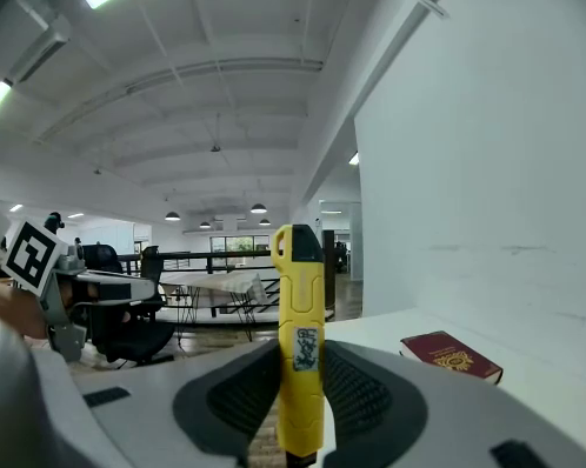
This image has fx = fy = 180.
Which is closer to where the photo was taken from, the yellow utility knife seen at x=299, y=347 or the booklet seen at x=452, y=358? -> In this photo, of the yellow utility knife seen at x=299, y=347 and the booklet seen at x=452, y=358, the one closer to the camera is the yellow utility knife.
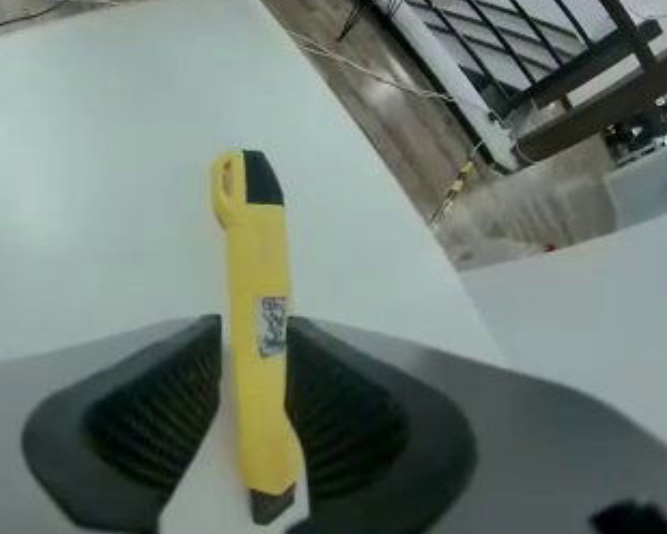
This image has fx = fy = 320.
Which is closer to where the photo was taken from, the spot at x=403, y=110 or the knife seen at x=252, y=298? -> In this photo, of the spot at x=403, y=110 and the knife seen at x=252, y=298, the one closer to the camera is the knife seen at x=252, y=298.
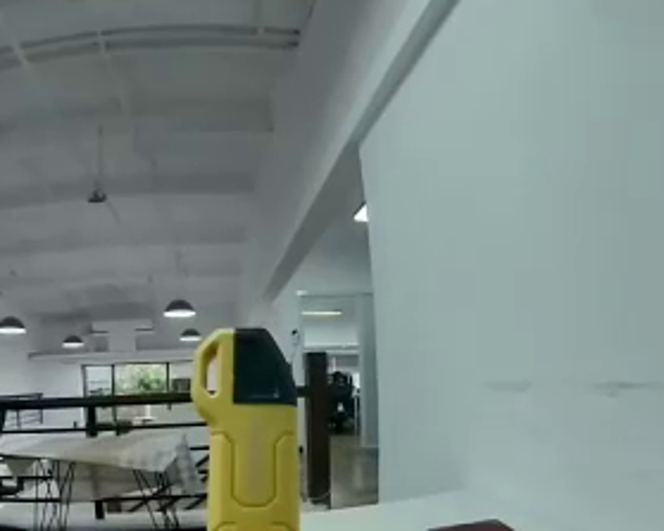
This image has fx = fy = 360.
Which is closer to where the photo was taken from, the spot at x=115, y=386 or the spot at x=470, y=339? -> In this photo, of the spot at x=115, y=386 and the spot at x=470, y=339, the one closer to the camera is the spot at x=470, y=339.
